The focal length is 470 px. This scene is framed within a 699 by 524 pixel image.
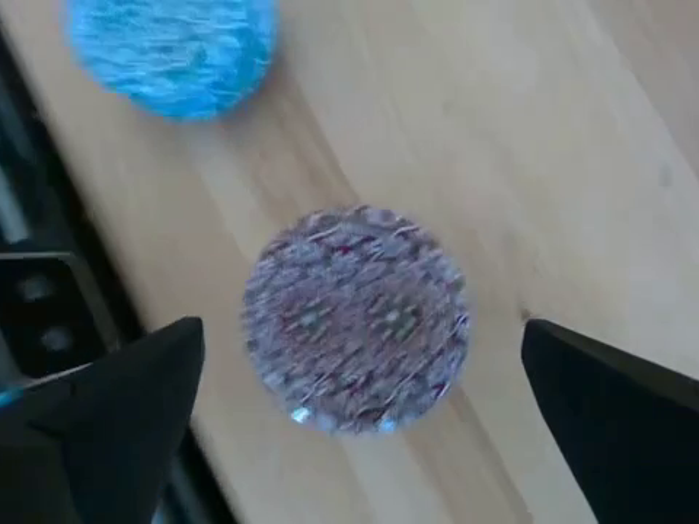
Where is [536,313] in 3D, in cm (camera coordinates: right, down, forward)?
(6.1, 1.7, 15.8)

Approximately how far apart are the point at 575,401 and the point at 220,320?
123 mm

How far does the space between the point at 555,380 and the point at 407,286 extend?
0.138ft

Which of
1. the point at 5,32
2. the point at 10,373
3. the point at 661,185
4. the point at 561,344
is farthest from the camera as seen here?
the point at 5,32

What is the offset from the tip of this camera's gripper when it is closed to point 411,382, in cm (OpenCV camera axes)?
(1.1, 1.3, 1.4)

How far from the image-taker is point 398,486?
16.5 cm

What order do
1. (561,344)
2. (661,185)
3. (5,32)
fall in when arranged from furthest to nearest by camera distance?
(5,32)
(661,185)
(561,344)

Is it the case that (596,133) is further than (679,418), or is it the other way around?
(596,133)

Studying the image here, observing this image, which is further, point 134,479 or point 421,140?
point 421,140

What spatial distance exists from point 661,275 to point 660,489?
3.90 inches

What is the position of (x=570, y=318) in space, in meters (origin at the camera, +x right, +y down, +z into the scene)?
(0.071, 0.018, 0.156)

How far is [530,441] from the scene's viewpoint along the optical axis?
6.24 inches

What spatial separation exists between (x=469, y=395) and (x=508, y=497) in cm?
3.6

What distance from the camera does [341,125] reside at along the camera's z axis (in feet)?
0.548

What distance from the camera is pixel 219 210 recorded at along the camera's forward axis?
174 millimetres

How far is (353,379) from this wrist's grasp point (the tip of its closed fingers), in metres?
0.021

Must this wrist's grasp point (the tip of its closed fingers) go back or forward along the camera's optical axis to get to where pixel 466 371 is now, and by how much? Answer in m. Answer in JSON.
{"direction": "forward", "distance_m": 0.052}

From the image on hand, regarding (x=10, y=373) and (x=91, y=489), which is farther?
(x=10, y=373)

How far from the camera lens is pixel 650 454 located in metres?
0.074

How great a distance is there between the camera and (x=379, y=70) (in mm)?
165

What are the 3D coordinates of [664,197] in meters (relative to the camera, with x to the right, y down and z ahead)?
(0.098, -0.020, 0.152)

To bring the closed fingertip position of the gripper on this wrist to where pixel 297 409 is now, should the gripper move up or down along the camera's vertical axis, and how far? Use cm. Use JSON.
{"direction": "down", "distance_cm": 2.2}

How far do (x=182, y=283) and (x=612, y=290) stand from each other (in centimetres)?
14.9

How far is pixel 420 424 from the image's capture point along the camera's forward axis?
0.164m

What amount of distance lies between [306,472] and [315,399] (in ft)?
0.187

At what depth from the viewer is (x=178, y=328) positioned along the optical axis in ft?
0.313

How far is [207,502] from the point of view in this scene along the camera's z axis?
0.174 metres
